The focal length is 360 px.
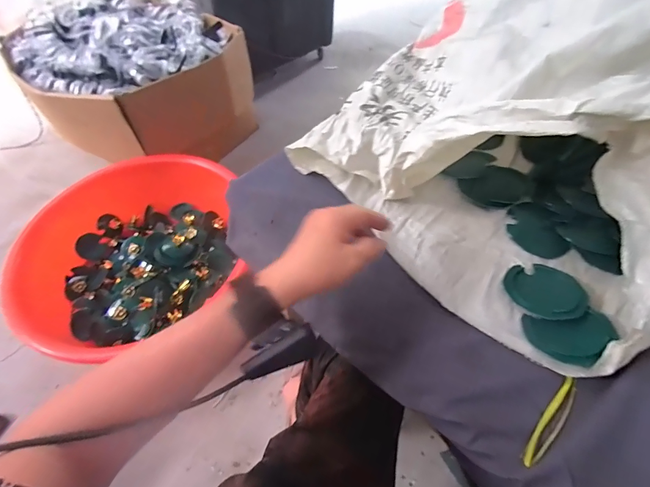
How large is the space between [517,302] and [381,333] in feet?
0.493

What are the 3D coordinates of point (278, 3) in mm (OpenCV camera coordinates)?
(-173, -894, 1294)

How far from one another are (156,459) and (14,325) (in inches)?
16.77

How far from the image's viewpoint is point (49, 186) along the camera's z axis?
1344 mm

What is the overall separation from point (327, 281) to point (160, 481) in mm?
679

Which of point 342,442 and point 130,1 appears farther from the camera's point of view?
point 130,1

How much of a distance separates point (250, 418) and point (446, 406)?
1.879 feet

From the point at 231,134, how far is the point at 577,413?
112.2cm

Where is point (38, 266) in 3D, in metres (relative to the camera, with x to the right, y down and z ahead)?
(-0.699, 0.054, 0.847)

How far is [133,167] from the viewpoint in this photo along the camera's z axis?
99.4cm

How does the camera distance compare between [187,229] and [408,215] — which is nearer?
[408,215]

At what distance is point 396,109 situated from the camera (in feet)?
1.896

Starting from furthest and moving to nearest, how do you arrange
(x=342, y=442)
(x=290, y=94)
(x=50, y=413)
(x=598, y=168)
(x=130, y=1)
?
(x=290, y=94)
(x=130, y=1)
(x=342, y=442)
(x=598, y=168)
(x=50, y=413)

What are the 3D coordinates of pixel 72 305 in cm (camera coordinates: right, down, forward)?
(-65.4, 16.0, 91.0)

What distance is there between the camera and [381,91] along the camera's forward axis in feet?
1.920

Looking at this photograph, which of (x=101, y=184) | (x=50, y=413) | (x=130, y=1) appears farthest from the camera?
(x=130, y=1)

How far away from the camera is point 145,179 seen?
103.5 centimetres

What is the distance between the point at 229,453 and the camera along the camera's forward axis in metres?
0.769

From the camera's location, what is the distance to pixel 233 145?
122.7cm

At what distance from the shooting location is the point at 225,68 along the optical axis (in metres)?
1.012

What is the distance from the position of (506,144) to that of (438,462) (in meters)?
0.606

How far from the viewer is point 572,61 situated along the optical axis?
1.467ft

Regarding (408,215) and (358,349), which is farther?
(408,215)
